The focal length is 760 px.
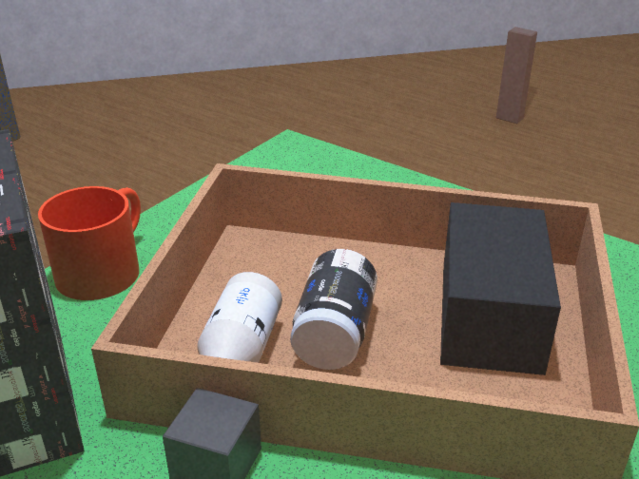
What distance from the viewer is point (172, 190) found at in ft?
7.930

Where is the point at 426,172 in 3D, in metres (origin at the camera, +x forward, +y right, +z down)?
(2.520, 0.358, -0.224)

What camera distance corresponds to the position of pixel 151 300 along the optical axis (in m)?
0.660

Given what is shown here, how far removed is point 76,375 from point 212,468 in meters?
0.186

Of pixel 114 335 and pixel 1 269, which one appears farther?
pixel 114 335

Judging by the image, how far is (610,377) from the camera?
570 mm

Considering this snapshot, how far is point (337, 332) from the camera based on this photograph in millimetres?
629

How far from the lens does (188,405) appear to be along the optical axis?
56.3 cm

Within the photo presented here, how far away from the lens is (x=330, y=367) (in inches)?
25.69

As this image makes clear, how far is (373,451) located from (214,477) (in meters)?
0.121

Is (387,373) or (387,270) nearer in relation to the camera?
(387,373)

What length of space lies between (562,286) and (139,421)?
428 millimetres

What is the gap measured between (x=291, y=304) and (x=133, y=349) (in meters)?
0.195

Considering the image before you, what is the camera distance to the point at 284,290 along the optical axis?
0.755 m

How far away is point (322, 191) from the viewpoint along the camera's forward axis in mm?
803

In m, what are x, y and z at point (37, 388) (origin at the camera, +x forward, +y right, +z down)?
(0.543, -0.199, 0.105)

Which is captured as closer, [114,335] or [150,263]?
[114,335]
